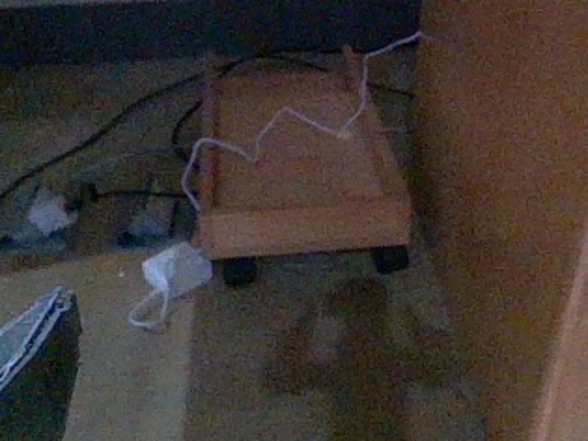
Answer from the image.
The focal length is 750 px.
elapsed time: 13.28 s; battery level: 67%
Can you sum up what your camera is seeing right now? A dim, grainy view of a floor with a low wooden stand on dark wheels, surrounded by black and white cables and some white plug-like items, next to a large orange-brown panel.
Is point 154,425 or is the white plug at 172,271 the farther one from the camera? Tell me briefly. The white plug at 172,271 lies farther out.
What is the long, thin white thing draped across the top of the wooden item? A white cable
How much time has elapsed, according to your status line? The elapsed time is 13.28 seconds.
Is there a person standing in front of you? No, there's no person in view.
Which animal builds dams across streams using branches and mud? The beaver
